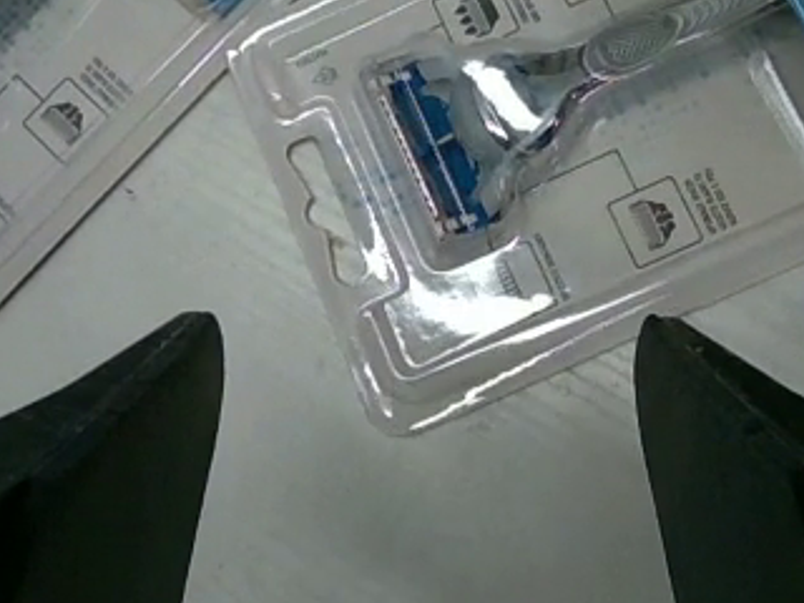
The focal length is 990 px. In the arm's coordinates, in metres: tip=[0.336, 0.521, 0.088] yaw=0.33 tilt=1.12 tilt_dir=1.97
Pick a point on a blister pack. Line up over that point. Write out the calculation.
Blister pack: pixel (749, 43)
Where the gripper would land: (462, 363)
Error right in the picture ≈ 0.067 m
Error up in the picture ≈ 0.071 m
Picture right, in the arm's axes = (cos(yaw), sin(yaw)) = (cos(0.33), sin(0.33)) = (0.946, 0.324)
Picture up, in the arm's axes = (-sin(yaw), cos(yaw)) = (-0.324, 0.946)
Move = error right * picture right + error up * picture up = 0.067 * (0.946, 0.324) + 0.071 * (-0.324, 0.946) = (0.040, 0.089) m
Target = tip + move = (0.336, 0.521) + (0.040, 0.089) = (0.376, 0.610) m
Length of the move = sqrt(0.040^2 + 0.089^2) = 0.098 m
Lined up before moving (within 0.02 m)? 0.098 >= 0.02, so no
